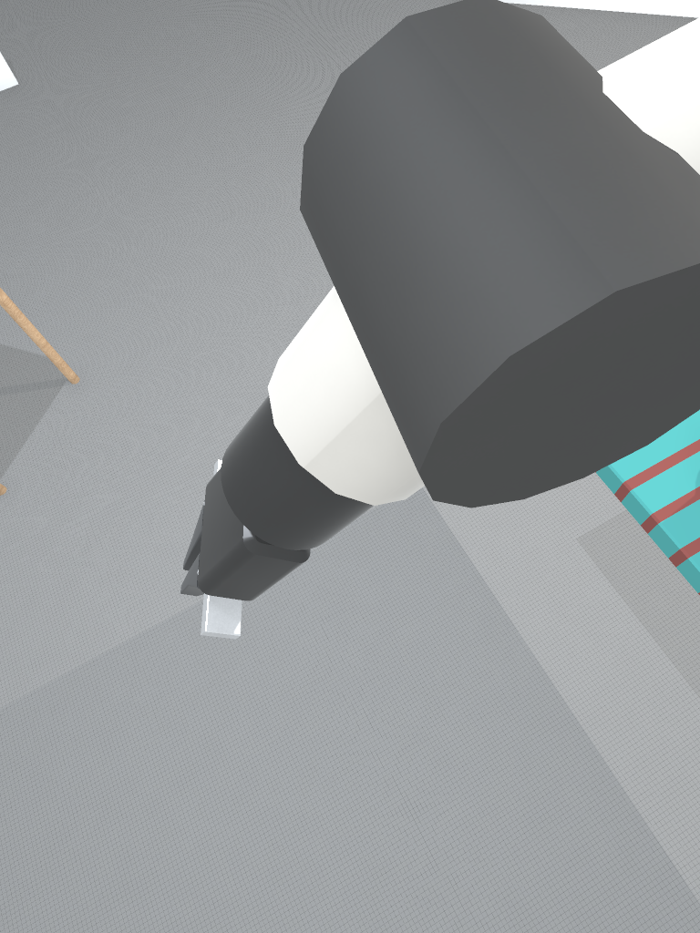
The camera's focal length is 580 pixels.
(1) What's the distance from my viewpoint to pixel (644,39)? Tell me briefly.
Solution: 7 feet from the camera.
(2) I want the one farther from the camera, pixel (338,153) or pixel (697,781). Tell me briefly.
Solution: Farther: pixel (697,781)
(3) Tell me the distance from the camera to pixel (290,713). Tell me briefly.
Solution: 4 feet, roughly.
